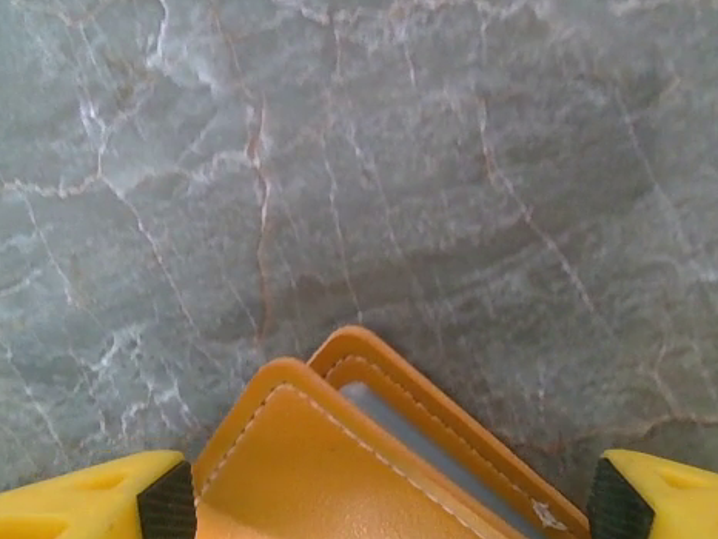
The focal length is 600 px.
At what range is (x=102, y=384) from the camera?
0.124 meters

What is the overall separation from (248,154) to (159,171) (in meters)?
0.018

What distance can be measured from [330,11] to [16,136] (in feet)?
0.221

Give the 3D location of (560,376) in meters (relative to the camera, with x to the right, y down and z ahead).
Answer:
(0.032, 0.017, 0.096)

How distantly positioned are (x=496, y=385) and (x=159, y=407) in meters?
0.066

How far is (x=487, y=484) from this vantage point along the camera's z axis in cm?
9.3

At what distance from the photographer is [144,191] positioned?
112mm

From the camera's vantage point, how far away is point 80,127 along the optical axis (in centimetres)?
11.3

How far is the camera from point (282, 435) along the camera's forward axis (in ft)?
0.311

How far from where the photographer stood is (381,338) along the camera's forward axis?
104mm

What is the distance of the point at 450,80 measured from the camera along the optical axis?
91 mm

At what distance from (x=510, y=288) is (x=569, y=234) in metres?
0.012

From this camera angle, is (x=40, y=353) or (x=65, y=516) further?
(x=40, y=353)

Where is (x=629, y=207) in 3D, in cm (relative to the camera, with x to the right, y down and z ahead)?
(4.0, -0.9, 8.7)

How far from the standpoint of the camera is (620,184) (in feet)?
0.285

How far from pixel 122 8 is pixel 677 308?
10.4cm

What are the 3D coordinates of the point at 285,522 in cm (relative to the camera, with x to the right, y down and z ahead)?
(-1.1, 3.9, 9.5)

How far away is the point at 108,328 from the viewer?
121 millimetres

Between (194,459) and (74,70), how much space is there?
0.077 m

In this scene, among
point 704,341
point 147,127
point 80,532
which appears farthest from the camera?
point 147,127

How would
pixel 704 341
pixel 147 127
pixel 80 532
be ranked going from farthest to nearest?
pixel 147 127 → pixel 704 341 → pixel 80 532

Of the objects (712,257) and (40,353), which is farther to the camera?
(40,353)

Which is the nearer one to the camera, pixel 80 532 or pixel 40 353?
pixel 80 532
